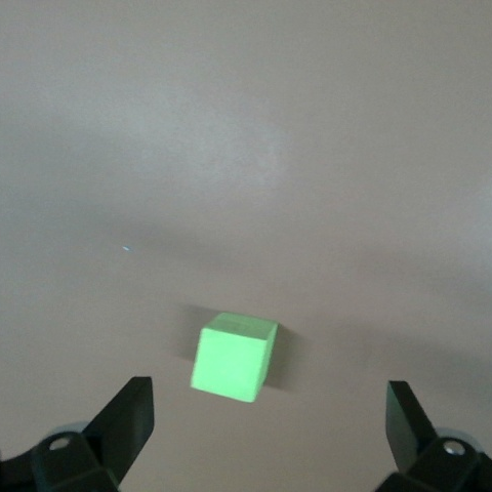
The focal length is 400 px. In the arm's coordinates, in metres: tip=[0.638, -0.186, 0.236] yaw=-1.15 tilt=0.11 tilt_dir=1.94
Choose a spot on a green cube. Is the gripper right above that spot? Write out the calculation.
Green cube: at (233, 355)
Where the gripper would land: (311, 292)
Gap right in the image ≈ -0.067 m
Gap up in the image ≈ -0.046 m
Image right, in the arm's axes = (cos(yaw), sin(yaw)) = (cos(-1.15), sin(-1.15)) = (0.408, -0.913)
Image up, in the arm's axes = (-sin(yaw), cos(yaw)) = (0.913, 0.408)
Move = gap right × image right + gap up × image up = -0.067 × (0.408, -0.913) + (-0.046) × (0.913, 0.408) = (-0.069, 0.042) m
Goal = tip + move = (0.638, -0.186) + (-0.069, 0.042) = (0.569, -0.144) m
Distance to move = √((-0.069)² + 0.042²) = 0.081 m
Lined up (within 0.02 m)? 0.081 ≥ 0.02, so no
